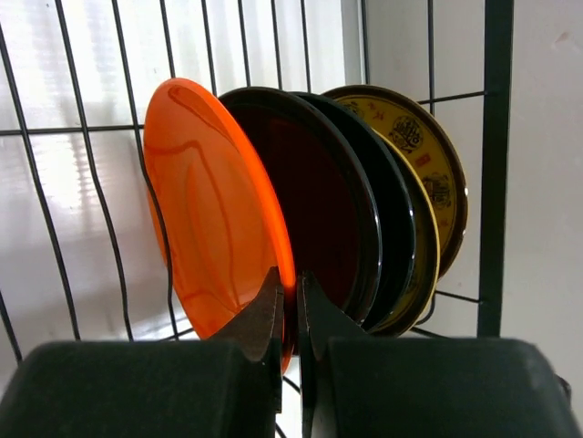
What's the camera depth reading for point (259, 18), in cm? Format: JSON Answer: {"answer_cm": 25.8}
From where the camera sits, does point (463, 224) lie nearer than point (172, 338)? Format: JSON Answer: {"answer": true}
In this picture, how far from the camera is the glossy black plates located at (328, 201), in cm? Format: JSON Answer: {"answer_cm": 16.4}
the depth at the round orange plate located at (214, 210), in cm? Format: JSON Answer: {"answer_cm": 17.8}
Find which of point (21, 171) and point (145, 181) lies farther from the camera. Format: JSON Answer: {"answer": "point (145, 181)"}
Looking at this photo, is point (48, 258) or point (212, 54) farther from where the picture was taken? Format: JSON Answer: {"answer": "point (212, 54)"}
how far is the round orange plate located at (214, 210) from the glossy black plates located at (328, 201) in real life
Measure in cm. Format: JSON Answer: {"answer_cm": 5.7}
